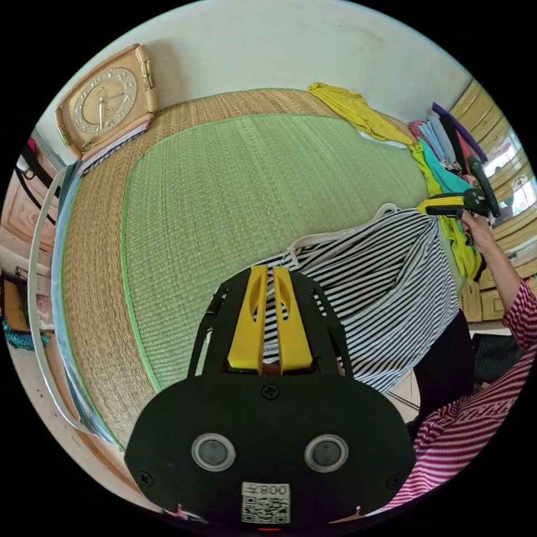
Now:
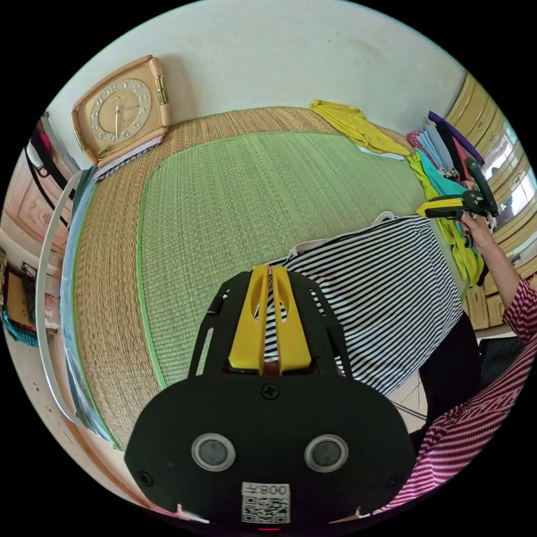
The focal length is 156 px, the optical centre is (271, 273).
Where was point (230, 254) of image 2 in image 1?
[219, 251]
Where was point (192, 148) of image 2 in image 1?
[179, 133]
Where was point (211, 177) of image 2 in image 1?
[199, 164]
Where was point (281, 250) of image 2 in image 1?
[276, 246]
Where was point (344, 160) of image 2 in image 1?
[345, 146]
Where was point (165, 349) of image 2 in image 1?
[157, 355]
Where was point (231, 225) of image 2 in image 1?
[220, 218]
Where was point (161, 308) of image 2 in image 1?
[149, 312]
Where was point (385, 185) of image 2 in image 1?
[387, 175]
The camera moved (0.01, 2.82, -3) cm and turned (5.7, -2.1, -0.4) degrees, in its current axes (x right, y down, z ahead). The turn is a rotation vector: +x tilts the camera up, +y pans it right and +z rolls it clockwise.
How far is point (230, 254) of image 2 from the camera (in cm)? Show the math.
Same point in image 1: (219, 251)
Lens distortion: small
Without the rotation = (219, 251) rotated by (-5.7, 2.1, 0.4) degrees = (226, 266)
Shift in y = 266 − 254 = 12 px
Pixels from centre = 266 − 273 = -7 px
Depth = (focal length × move down − pixels from centre × move ahead) / shift = (156 × 2.82 − (-7) × (-3)) / 12 = (439.92 − 21) / 12 = 418.92 / 12 = 34.9 cm
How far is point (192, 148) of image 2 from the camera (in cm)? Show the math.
Same point in image 1: (179, 133)
Lens distortion: too large to triangulate
Depth by eye ≈ 45.0 cm
